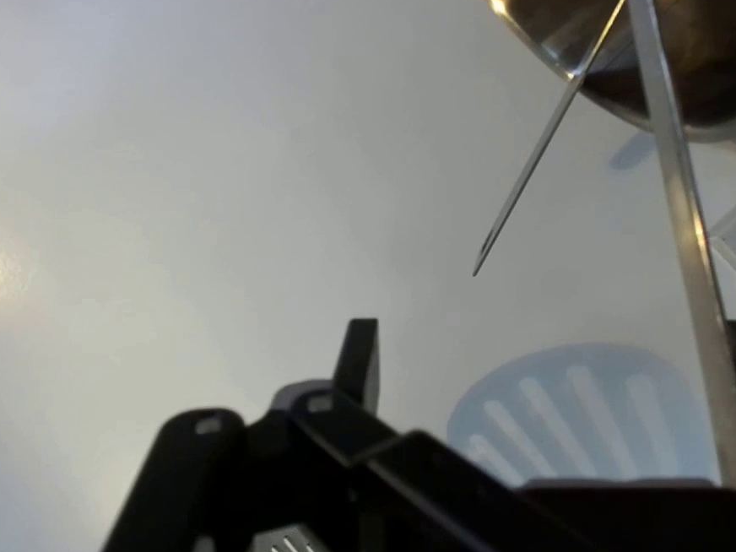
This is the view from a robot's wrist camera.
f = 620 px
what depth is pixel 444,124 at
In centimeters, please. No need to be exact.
About 42 cm.

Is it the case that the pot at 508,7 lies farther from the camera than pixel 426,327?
No.

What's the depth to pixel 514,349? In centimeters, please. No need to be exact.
About 40 cm.

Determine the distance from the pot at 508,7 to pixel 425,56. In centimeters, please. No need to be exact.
About 17 cm.

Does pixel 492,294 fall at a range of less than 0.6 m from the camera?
Yes.

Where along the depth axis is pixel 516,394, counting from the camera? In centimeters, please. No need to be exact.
About 40 cm.

